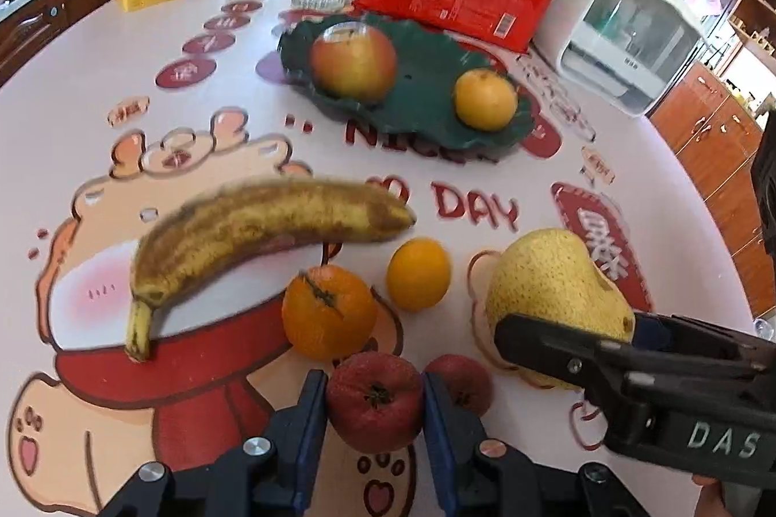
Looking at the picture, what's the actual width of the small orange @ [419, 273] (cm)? I'd say 3.1 cm.
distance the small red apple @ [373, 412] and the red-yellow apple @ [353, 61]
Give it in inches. It comes to 8.5 in.
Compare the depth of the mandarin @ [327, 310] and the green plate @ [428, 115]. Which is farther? The farther one is the green plate.
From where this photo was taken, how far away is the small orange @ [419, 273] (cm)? It's roughly 16.2 cm from the lens.
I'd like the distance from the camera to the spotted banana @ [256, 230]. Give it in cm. About 15.0 cm from the camera.
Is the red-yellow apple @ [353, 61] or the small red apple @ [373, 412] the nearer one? Going with the small red apple.
